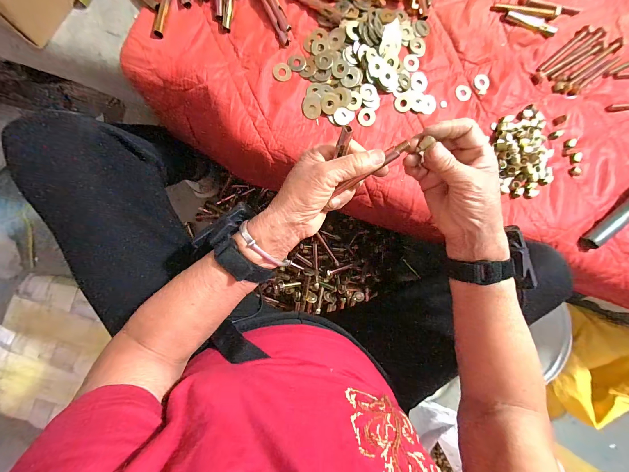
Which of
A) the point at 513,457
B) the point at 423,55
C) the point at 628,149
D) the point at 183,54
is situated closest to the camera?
the point at 513,457

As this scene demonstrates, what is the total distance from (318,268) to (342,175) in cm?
38.0

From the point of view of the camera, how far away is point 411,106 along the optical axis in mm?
391

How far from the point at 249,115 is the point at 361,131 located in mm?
156

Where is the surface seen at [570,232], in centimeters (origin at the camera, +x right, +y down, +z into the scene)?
(39.4, -0.6, 41.1)

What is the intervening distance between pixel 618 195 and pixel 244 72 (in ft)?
1.977

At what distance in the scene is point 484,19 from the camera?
41.8cm

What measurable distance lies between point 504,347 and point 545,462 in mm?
94

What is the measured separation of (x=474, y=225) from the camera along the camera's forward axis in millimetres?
264

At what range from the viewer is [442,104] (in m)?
0.397

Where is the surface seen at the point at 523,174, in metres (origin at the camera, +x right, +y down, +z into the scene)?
(0.311, -0.091, 0.399)

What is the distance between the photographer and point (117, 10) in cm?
35.5

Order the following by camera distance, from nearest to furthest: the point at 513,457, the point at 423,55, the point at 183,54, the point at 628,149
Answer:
1. the point at 513,457
2. the point at 183,54
3. the point at 423,55
4. the point at 628,149

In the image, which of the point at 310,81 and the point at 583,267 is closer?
the point at 310,81

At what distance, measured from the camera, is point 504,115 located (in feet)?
1.349

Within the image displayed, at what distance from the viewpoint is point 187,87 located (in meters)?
0.354

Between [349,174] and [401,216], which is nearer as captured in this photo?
[349,174]

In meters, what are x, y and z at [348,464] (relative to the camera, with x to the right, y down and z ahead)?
(0.025, 0.171, 0.201)

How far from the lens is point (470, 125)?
255mm

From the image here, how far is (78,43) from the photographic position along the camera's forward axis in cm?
34.9

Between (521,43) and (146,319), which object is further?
(521,43)

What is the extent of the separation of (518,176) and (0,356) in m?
0.959

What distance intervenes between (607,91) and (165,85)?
69.3cm
